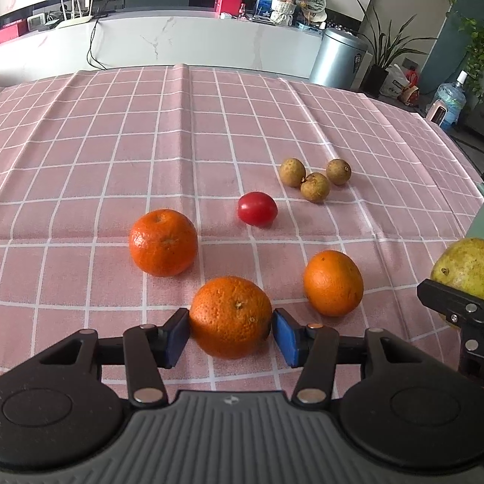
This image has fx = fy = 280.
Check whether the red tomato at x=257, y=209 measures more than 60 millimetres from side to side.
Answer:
no
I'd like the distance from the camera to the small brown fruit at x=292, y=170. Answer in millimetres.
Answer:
233 millimetres
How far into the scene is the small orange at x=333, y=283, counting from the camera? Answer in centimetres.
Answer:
16.1 centimetres
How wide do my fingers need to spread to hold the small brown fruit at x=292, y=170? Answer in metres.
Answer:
0.023 metres
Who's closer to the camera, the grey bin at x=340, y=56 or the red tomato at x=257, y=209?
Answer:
the red tomato
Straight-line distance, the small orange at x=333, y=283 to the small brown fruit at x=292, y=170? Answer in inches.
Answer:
4.5 inches
